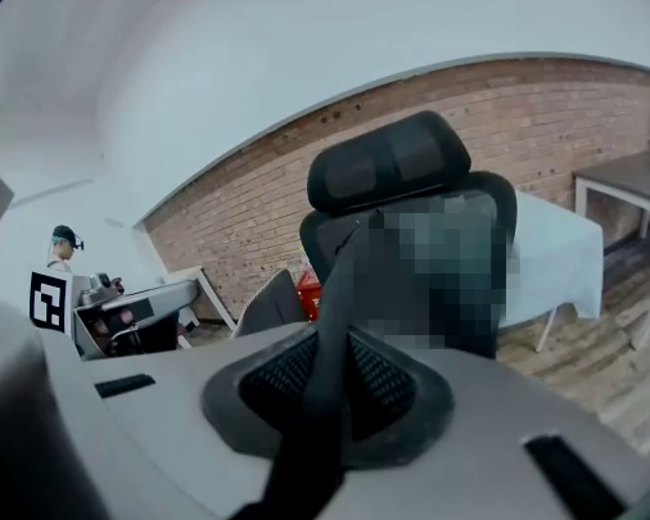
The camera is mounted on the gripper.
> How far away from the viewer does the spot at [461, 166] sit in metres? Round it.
Around 0.3 m.
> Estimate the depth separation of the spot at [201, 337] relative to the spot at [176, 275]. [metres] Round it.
Around 0.3 m.
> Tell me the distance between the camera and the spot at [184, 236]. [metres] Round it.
Around 1.6 m.
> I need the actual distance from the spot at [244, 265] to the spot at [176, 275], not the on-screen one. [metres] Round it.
Around 0.9 m.
